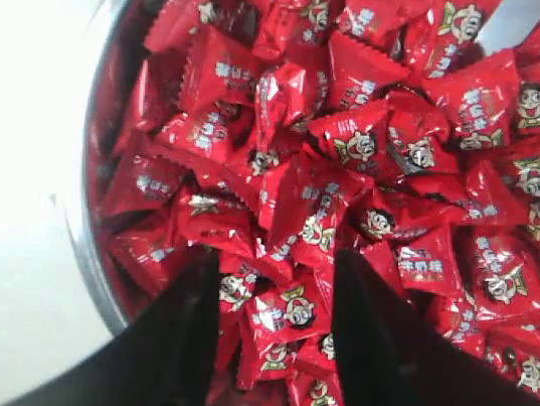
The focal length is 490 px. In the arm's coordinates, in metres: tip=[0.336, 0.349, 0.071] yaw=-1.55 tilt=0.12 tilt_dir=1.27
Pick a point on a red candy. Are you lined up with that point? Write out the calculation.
Red candy: pixel (477, 96)
Spot straight below the gripper: (288, 222)
Error right in the picture ~ 0.061 m
Error up in the picture ~ 0.035 m
Picture right, in the arm's axes = (cos(yaw), sin(yaw)) = (cos(-1.55), sin(-1.55)) = (0.021, -1.000)
Picture up, in the arm's axes = (-sin(yaw), cos(yaw)) = (1.000, 0.021)
Move = error right * picture right + error up * picture up = 0.061 * (0.021, -1.000) + 0.035 * (1.000, 0.021) = (0.036, -0.060) m
Target = tip + move = (0.336, 0.349) + (0.036, -0.060) = (0.372, 0.289) m
Length of the move = sqrt(0.036**2 + (-0.060)**2) = 0.070 m
Lined up (within 0.02 m)? 0.070 >= 0.02, so no
